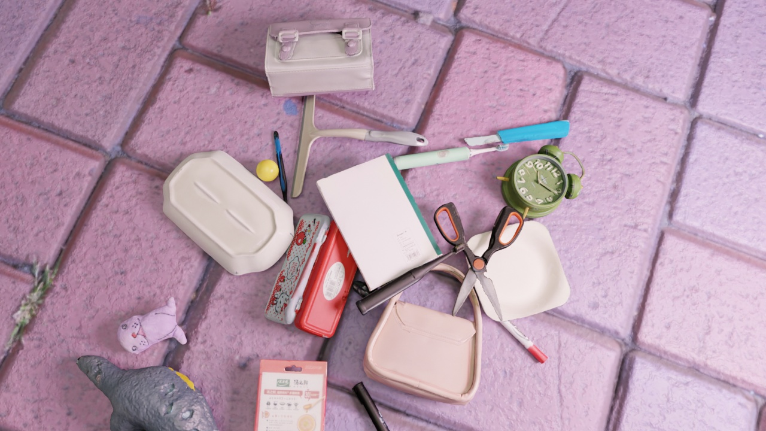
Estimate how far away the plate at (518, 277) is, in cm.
98.1
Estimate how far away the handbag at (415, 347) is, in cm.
93.9
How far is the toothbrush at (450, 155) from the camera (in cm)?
103.6
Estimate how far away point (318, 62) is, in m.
0.98
